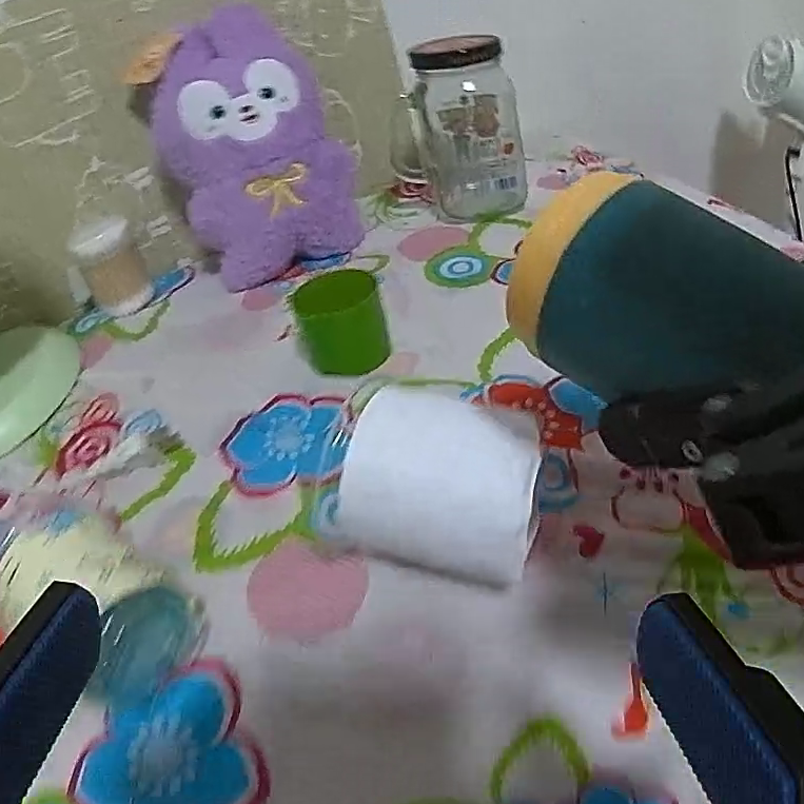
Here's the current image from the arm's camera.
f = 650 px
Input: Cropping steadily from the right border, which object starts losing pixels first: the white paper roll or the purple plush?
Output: the white paper roll
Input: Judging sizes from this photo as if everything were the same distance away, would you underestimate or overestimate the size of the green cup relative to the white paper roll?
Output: underestimate
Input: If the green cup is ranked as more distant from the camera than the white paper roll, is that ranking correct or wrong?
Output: correct
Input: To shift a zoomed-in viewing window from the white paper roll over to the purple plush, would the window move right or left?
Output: left
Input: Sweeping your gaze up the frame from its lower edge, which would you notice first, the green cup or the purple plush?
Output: the green cup
